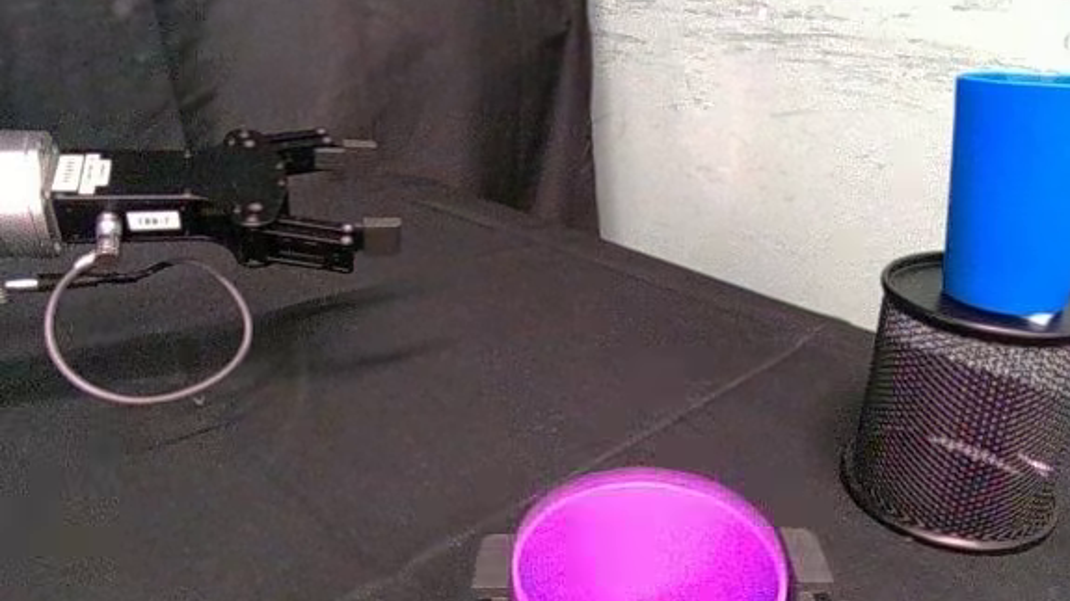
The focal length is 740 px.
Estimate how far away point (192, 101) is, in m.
0.74
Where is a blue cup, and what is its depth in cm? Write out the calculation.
Position in the image: (1044, 142)
Opposite edges: (1041, 312), (1058, 76)
Size in the image = sqrt((1058 - 1041)**2 + (312 - 76)**2) = 237 px
Actual size ~ 8.4 cm
Depth = focal length * actual size / size in the image = 740 * 8.4 / 237 = 26.2 cm
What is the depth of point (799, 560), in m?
0.15
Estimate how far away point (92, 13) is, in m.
0.67
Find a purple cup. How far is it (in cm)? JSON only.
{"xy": [652, 577], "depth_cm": 17.1}
